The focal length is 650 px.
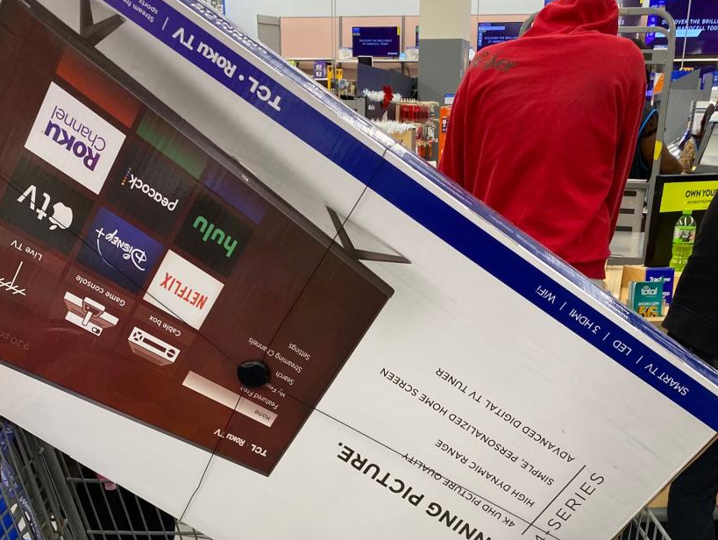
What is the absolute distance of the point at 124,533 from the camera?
3.79ft

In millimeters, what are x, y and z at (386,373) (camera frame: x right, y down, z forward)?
(32, 122, 759)

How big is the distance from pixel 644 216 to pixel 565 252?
194cm

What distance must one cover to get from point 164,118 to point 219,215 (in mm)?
117

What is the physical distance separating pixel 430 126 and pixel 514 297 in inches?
234

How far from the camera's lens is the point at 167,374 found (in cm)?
78

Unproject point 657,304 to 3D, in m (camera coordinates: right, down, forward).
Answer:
(0.99, 0.11, 2.13)

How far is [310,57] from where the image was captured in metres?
12.5

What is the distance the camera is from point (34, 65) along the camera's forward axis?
0.70 m

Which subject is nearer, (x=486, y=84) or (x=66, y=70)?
(x=66, y=70)

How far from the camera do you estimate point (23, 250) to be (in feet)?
2.45

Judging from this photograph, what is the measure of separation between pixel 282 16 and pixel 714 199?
11.9m

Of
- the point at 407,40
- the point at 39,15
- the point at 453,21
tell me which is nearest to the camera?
the point at 39,15

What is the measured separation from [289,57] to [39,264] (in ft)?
40.4

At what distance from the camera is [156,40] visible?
686mm

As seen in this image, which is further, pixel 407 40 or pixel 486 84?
pixel 407 40

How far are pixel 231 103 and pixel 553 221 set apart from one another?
0.77m

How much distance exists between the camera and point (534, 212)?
4.17 ft

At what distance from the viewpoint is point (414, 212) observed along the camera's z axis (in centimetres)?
71

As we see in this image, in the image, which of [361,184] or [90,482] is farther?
[90,482]

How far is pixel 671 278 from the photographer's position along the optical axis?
2123mm

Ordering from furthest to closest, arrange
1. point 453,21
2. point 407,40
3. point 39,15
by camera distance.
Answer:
point 407,40
point 453,21
point 39,15

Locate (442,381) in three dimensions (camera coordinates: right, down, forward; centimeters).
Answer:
(10, 13, 76)
